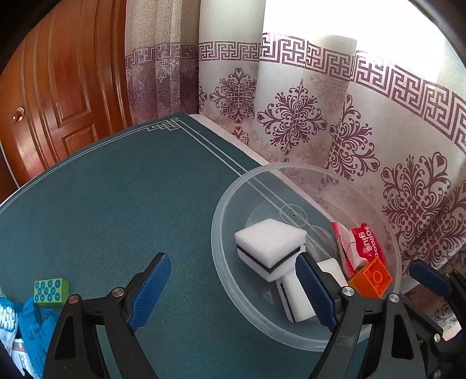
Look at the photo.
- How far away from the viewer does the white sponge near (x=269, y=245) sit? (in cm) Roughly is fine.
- Its depth is about 13cm.
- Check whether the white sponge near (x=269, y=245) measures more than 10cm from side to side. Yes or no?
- No
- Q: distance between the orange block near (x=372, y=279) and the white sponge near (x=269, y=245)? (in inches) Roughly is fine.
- It's about 4in.
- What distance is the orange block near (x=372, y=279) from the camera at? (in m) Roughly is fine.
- 0.12m from the camera.
